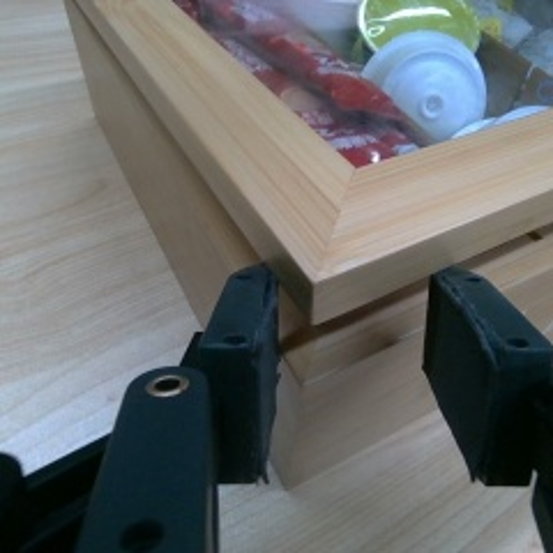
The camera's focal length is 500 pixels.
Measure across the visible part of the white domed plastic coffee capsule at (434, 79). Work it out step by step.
Actual span ≈ 4.5 cm
Opposite edges: (393, 40), (477, 119)
Span in the image = √((477 - 393)² + (119 - 40)²) = 115 px
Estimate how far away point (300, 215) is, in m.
0.090
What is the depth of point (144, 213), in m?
0.232
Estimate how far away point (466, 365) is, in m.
0.080
